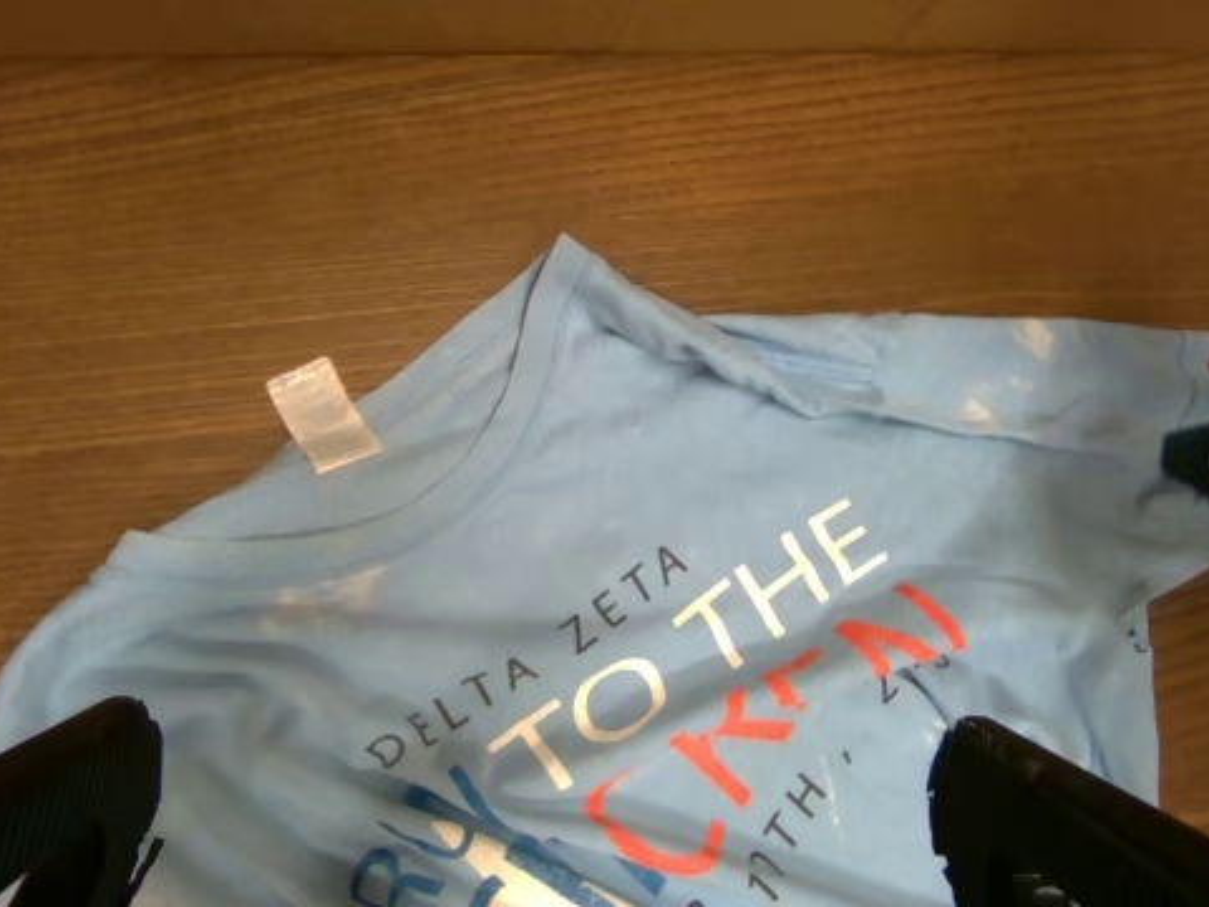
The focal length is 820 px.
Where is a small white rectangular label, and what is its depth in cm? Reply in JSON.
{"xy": [333, 437], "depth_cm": 32.1}
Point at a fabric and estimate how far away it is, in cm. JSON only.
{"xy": [562, 658], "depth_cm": 31.9}
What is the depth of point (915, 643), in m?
0.341
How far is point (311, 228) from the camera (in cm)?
34.0
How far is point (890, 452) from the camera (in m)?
0.360
